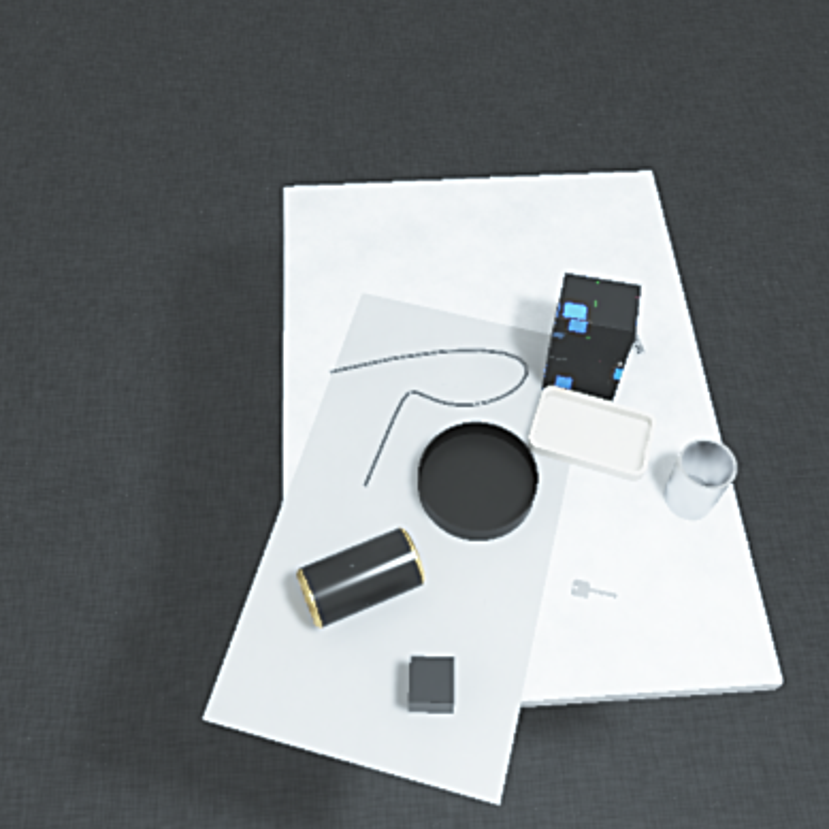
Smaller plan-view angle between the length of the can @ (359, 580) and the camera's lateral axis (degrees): 24
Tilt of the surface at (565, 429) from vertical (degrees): 90
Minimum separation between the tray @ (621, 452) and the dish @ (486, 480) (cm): 1
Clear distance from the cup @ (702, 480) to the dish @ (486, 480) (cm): 14
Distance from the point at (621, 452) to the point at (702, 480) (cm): 10
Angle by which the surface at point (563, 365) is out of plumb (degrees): 0
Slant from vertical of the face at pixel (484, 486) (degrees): 90
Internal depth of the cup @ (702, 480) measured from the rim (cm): 8
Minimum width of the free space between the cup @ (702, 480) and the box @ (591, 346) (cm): 11
